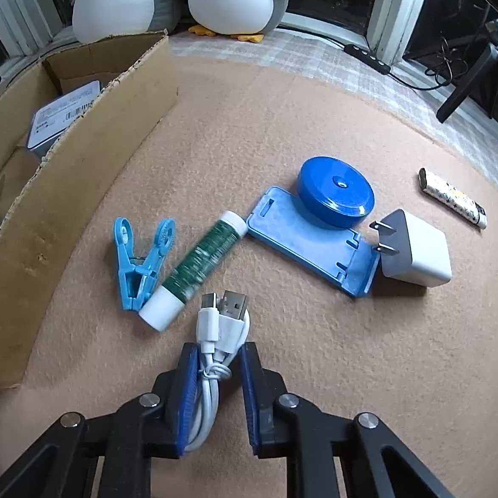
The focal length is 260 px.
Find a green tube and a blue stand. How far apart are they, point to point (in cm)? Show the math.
Green tube: pixel (194, 271), depth ≈ 12.7 cm
Blue stand: pixel (311, 243), depth ≈ 13.5 cm
Difference in the image plane ≈ 6.4 cm
Depth difference = 13.5 − 12.7 = 0.8 cm
Distance = √(difference in the image plane² + depth difference²) = √(6.4² + 0.8²) = 6.4 cm
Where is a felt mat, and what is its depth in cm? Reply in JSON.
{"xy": [302, 129], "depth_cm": 16.6}
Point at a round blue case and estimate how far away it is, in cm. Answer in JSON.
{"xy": [336, 190], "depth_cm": 13.0}
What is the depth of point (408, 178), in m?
0.152
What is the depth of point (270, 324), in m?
0.129
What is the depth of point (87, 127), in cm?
10.1
